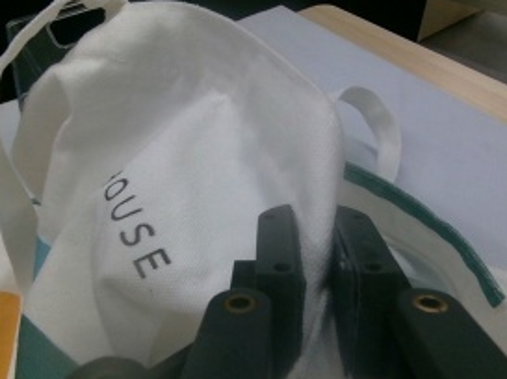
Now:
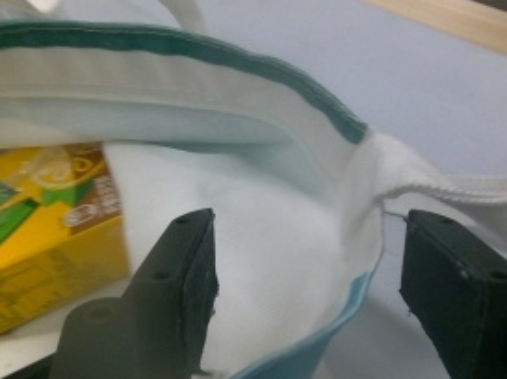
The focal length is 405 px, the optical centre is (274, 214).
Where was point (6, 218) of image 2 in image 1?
hidden
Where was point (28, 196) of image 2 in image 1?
hidden
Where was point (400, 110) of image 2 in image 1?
out of view
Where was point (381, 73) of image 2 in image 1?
out of view
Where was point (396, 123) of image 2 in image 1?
out of view
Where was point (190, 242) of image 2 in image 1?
on the gripper
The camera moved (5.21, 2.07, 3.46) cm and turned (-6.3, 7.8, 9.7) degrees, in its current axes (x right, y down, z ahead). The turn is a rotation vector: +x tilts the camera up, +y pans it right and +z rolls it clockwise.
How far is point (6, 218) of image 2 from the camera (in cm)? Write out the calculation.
Same point in image 1: hidden, so can't triangulate
Estimated depth ≈ 16.2 cm
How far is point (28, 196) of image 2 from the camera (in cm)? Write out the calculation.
Same point in image 1: hidden, so can't triangulate
Estimated depth ≈ 16.8 cm
